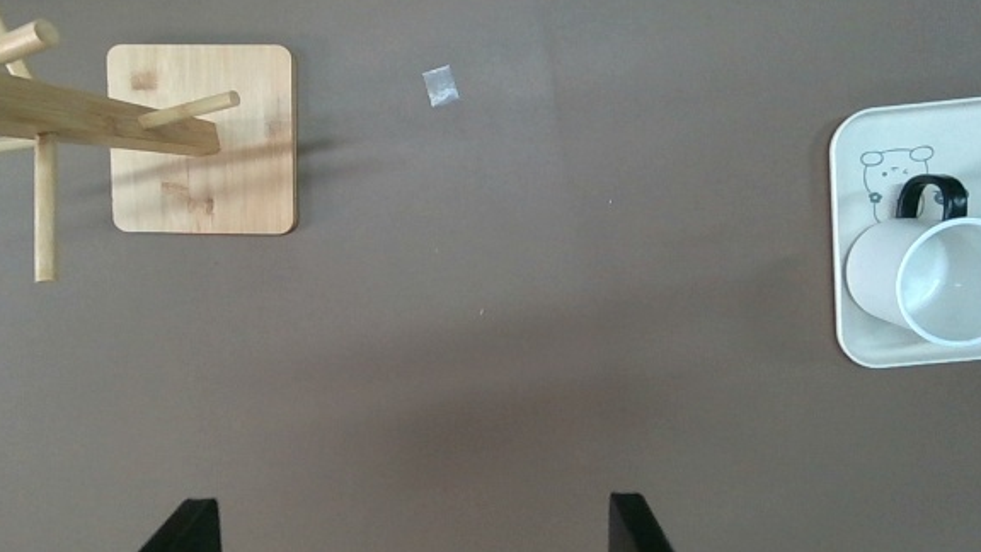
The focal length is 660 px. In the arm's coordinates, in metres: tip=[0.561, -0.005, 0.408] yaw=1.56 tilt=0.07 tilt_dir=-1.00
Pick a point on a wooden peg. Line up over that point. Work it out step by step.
Wooden peg: pixel (36, 36)
Going straight down, the gripper lands at: (475, 273)
Offset right in the image ≈ -0.145 m
Offset up in the image ≈ 0.136 m
Image right, in the arm's axes = (cos(yaw), sin(yaw)) = (cos(1.56), sin(1.56)) = (0.011, 1.000)
Image up, in the arm's axes = (-sin(yaw), cos(yaw)) = (-1.000, 0.011)
Move = offset right · image right + offset up · image up = -0.145 · (0.011, 1.000) + 0.136 · (-1.000, 0.011) = (-0.138, -0.144) m
Goal = tip + move = (0.561, -0.005) + (-0.138, -0.144) = (0.423, -0.149) m
Length of the move = √((-0.138)² + (-0.144)²) = 0.199 m
Lined up before the move (within 0.02 m)? 0.199 ≥ 0.02, so no
